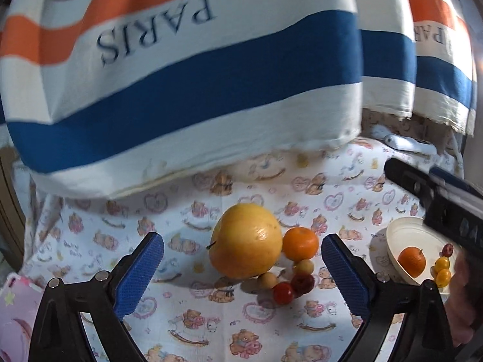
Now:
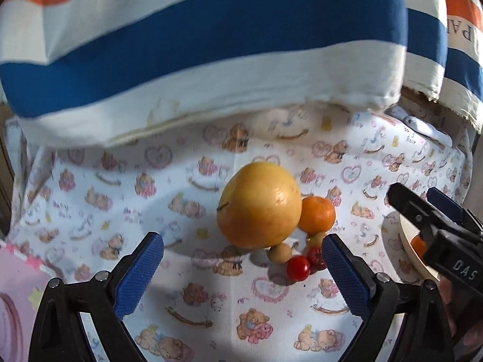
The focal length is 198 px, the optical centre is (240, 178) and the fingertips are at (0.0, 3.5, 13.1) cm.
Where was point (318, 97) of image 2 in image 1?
[281, 146]
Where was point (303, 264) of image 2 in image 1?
[287, 290]
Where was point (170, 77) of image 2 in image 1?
[157, 140]
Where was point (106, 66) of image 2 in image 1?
[103, 130]
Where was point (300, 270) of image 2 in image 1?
[285, 295]
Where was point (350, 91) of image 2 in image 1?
[307, 139]
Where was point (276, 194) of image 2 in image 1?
[255, 232]
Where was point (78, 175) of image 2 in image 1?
[85, 219]
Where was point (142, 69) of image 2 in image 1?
[133, 133]
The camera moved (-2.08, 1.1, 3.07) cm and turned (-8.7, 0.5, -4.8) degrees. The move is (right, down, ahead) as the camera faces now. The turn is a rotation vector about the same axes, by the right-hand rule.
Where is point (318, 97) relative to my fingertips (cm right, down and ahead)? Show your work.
Same point in image 1: (281, 146)
Lens distortion: too large to triangulate
Depth ≈ 13.0 cm
Right of the camera ≈ 5.8 cm
Down from the camera ≈ -6.0 cm
Offset = (right, down, depth) − fingertips = (5.8, -6.0, 13.0) − (0.0, 3.5, 13.1) = (5.8, -9.5, -0.1) cm
Between the fingers? no
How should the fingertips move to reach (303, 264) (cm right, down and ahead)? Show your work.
Same point in image 1: (287, 290)
Lens distortion: large, but it mostly cancels out here
Corrected for the turn = (287, 290) rotated by (8.7, -0.5, 4.8) degrees = (274, 256)
Shift in x = 274 − 303 = -29 px
Pixels from centre = 274 − 240 = 34 px
Depth = (focal length × move right − pixels from centre × move ahead) ÷ shift = (198 × (-2.08) − 34 × 3.07) ÷ (-29) = (-411.84 − 104.38) ÷ (-29) = -516.22 ÷ (-29) = 17.8 cm
Right of the camera ≈ 6.3 cm
Down from the camera ≈ 8.7 cm
Offset = (right, down, depth) − fingertips = (6.3, 8.7, 17.8) − (0.0, 3.5, 13.1) = (6.3, 5.2, 4.7) cm
Between the fingers? no
